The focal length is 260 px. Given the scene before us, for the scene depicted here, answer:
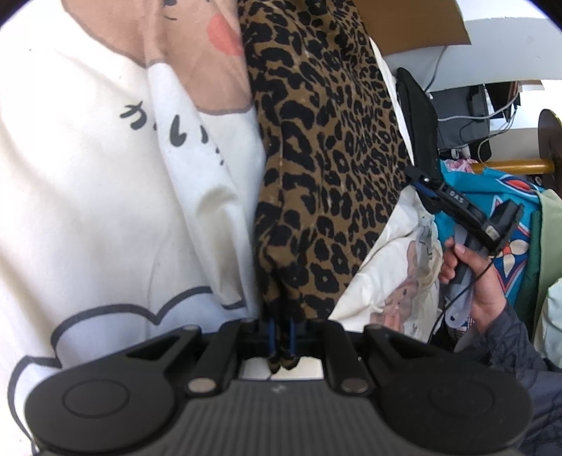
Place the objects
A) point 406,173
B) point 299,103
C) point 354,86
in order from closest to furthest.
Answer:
point 299,103, point 354,86, point 406,173

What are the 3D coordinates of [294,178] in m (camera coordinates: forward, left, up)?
(0.157, -0.008, 0.041)

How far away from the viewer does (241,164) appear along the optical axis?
144 millimetres

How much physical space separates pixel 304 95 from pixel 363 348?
0.16 metres

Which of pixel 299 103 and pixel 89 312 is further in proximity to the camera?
pixel 299 103

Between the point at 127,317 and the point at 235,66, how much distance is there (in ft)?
0.52

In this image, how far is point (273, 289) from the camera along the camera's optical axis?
0.13m

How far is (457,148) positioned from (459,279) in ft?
2.45

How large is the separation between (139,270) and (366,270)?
208 millimetres

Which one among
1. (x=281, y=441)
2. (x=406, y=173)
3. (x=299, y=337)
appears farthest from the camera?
(x=406, y=173)

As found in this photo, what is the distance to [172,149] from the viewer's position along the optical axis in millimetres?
99

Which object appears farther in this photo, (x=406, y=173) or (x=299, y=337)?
(x=406, y=173)

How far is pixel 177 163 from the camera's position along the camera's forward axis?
0.10m

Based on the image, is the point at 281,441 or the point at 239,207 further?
the point at 239,207

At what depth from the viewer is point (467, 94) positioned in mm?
587

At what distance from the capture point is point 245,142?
0.15m

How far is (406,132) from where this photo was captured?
1.308 feet

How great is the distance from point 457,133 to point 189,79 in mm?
964

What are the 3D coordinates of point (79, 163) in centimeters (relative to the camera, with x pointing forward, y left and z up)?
(7.9, 8.2, 3.3)

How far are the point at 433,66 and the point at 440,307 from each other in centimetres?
55.4

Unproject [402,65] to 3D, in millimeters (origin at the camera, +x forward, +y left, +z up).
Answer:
(415, -263, 388)

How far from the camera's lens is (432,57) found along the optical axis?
36.8 centimetres

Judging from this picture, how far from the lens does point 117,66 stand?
85 millimetres
